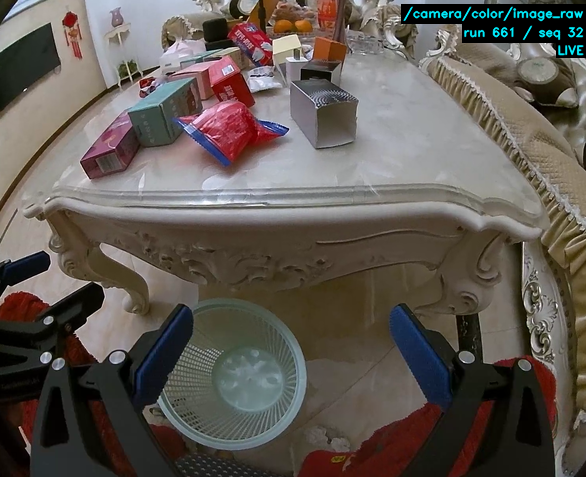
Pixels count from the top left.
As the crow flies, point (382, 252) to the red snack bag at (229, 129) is 8.3 inches.
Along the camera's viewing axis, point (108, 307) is 23.1 inches out.
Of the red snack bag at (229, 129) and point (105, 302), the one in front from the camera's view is the red snack bag at (229, 129).
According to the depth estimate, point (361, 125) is 8.9 inches from the camera.
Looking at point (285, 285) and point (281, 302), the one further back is point (281, 302).
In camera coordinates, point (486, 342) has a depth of 19.6 inches.
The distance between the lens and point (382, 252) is 10.7 inches.
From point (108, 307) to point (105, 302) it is 0.9 inches.
